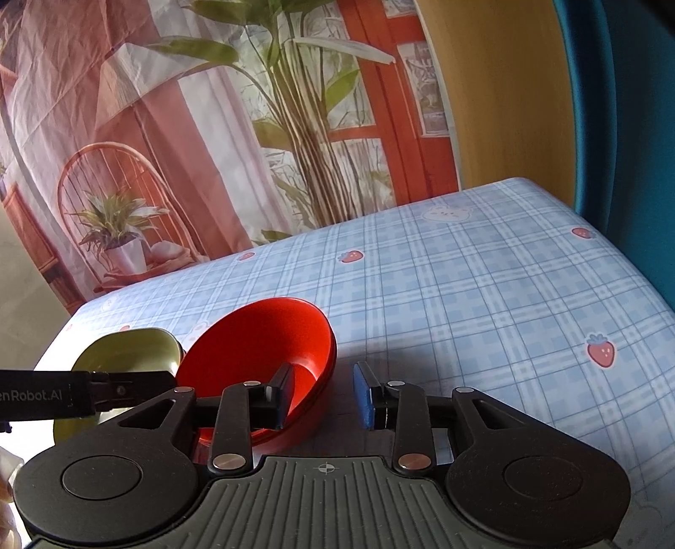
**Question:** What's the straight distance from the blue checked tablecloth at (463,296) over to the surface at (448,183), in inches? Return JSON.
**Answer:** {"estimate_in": 10.6}

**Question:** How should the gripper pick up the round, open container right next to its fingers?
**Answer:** Close the fingers gently on either side of its rim and lift it slowly, keeping it steady.

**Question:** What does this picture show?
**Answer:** A black gripper is beside a red bowl and a greenish bowl on a blue checked table with strawberry designs, with a backdrop showing plants, a chair and a red-framed door or window behind it.

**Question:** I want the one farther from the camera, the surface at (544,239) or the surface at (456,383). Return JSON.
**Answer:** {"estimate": "surface at (544,239)"}

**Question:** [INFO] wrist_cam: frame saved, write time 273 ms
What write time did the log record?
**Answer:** 273 ms

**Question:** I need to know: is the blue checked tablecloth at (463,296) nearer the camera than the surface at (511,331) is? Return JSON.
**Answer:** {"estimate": false}

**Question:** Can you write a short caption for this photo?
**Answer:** A robot gripper reaches toward a red bowl on a blue checked tablecloth.

